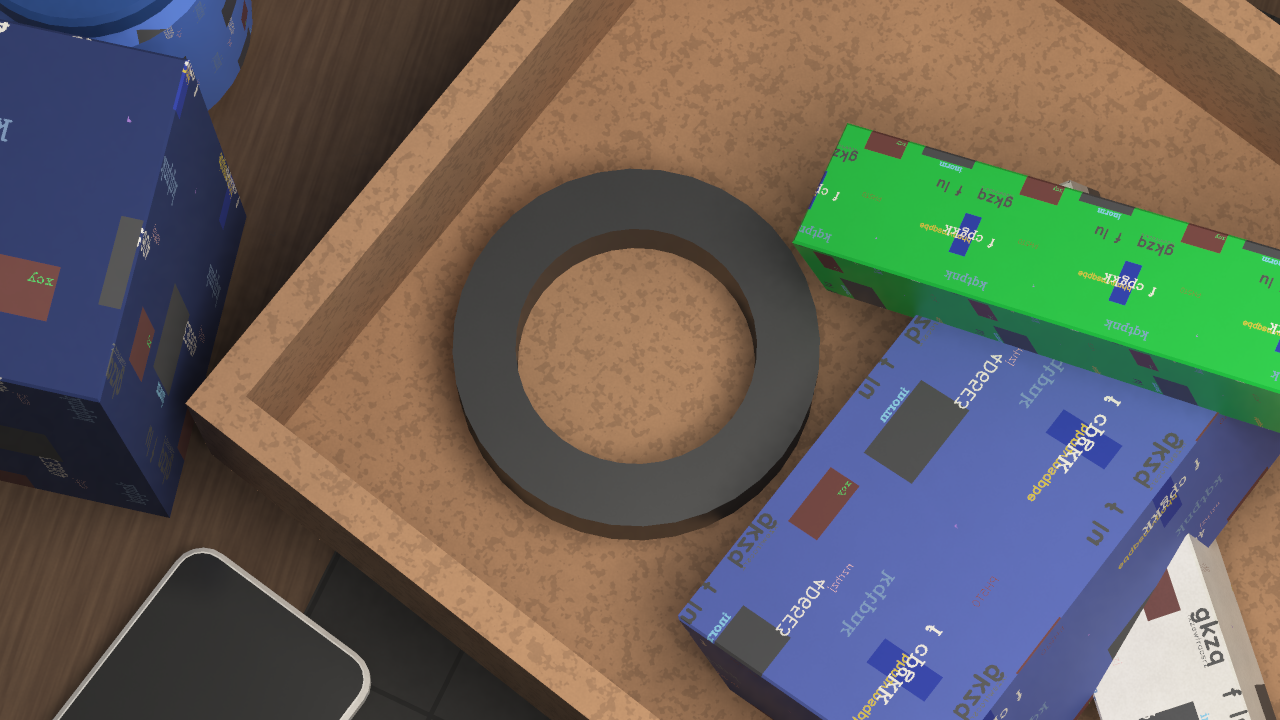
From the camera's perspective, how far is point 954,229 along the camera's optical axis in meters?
1.202

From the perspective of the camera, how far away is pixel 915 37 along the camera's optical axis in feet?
4.312

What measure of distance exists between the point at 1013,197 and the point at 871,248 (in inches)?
1.78

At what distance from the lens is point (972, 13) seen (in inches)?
51.81

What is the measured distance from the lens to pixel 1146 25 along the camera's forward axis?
1279mm

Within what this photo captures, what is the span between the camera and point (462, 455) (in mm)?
1283

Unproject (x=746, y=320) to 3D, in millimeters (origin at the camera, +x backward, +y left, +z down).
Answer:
(-1292, -34, -13)

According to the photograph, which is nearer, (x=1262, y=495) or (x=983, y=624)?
(x=983, y=624)

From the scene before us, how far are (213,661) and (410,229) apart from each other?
14.9cm

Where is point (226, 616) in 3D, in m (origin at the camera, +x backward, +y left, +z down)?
(-1.264, 0.130, 0.080)

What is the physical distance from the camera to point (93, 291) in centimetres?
112.2

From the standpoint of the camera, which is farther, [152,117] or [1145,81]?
[1145,81]

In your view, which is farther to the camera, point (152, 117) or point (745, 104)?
point (745, 104)

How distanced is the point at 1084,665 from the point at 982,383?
0.090m

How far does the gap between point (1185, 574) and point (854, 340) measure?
0.457ft

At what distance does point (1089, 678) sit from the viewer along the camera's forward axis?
48.02 inches

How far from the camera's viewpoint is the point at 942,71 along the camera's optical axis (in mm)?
1312

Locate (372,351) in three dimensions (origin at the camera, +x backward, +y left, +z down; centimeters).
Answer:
(-129.0, 8.6, -0.3)

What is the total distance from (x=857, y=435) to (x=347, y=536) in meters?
0.157

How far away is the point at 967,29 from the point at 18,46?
334mm

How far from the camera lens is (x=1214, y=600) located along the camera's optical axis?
1.223 metres
